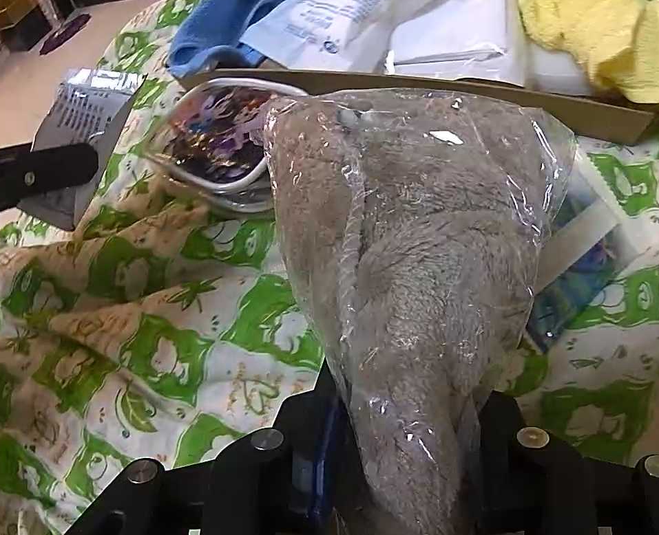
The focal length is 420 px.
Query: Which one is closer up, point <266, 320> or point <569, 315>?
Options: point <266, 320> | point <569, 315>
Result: point <569, 315>
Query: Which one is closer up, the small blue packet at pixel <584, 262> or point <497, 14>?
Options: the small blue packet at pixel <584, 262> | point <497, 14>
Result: the small blue packet at pixel <584, 262>
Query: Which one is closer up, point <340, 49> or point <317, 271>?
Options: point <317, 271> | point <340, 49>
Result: point <317, 271>
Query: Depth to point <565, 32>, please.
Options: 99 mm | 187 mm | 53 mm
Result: 187 mm
